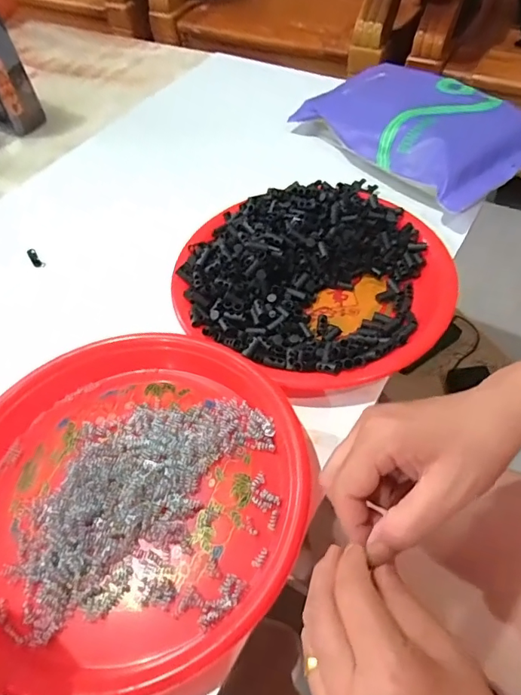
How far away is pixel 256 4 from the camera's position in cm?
159.6

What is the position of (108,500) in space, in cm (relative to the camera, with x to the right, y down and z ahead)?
(-10.7, 10.9, 33.9)

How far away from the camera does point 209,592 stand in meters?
0.303

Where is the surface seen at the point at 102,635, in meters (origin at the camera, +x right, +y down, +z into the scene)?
(-0.097, 0.178, 0.291)

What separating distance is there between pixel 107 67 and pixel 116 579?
86.6cm

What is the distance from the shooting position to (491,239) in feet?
4.372

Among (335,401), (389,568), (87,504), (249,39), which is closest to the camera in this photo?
(389,568)

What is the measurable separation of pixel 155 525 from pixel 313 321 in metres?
0.220

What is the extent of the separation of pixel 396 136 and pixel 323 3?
4.412 feet

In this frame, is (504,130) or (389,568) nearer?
(389,568)

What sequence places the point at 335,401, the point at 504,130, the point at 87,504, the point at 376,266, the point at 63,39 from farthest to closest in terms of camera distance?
the point at 63,39 → the point at 504,130 → the point at 376,266 → the point at 335,401 → the point at 87,504

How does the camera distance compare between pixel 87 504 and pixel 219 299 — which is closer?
pixel 87 504

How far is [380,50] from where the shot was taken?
1196 mm

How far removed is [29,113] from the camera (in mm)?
729

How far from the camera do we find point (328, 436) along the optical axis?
36.9cm

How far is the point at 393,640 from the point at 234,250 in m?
0.347

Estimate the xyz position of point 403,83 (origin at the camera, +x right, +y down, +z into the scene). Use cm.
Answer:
(18.4, -33.8, 62.5)

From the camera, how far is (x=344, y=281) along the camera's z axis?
46.2 cm

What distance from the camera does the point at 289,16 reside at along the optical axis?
1.590m

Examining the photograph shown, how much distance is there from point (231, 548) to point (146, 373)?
167 millimetres

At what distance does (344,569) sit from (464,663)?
68 millimetres

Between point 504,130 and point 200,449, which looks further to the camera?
point 504,130

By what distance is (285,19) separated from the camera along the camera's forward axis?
1.598 metres
